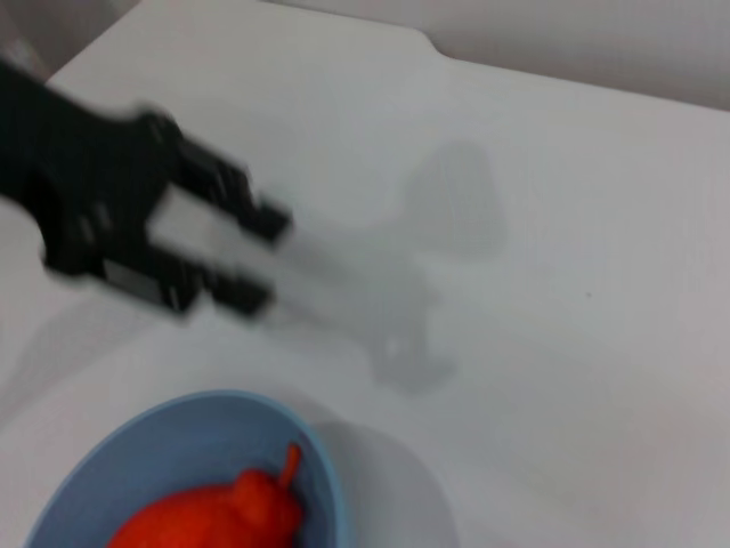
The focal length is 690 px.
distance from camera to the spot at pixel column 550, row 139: 0.422m
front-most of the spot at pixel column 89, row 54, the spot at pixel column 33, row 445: the spot at pixel column 33, row 445
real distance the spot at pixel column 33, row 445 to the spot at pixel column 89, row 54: 0.461m
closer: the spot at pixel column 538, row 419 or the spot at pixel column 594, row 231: the spot at pixel column 538, row 419
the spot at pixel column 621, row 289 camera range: 0.341m
